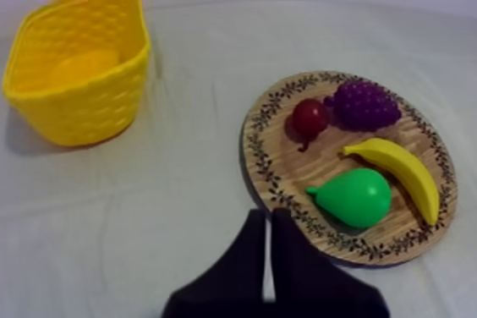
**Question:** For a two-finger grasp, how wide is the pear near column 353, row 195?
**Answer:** Around 78 mm

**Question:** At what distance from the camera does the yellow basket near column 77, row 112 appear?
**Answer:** Around 327 mm

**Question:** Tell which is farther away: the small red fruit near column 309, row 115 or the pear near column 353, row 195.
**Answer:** The small red fruit

